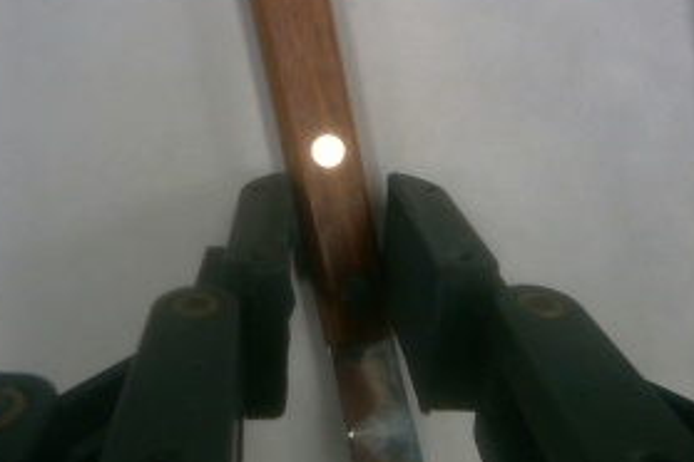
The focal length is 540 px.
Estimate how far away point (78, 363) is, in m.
0.110
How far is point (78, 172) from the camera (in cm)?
11.1
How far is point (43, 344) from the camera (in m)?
0.110
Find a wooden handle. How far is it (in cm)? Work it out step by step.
Pixel: (292, 45)
Edge pixels: (276, 117), (349, 102)
Size in the image = sqrt((349 - 276)^2 + (117 - 102)^2) = 75 px
Physical size: about 1.2 cm
Distance = focal length * physical size / size in the image = 540 * 1.2 / 75 = 8.6 cm
